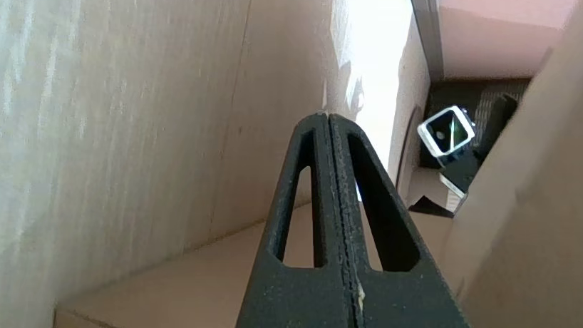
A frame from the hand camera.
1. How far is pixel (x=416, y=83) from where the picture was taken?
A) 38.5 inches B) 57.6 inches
A
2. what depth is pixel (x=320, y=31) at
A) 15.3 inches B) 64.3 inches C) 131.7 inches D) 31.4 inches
A
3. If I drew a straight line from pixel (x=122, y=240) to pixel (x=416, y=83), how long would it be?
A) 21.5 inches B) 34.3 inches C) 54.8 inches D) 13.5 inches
B
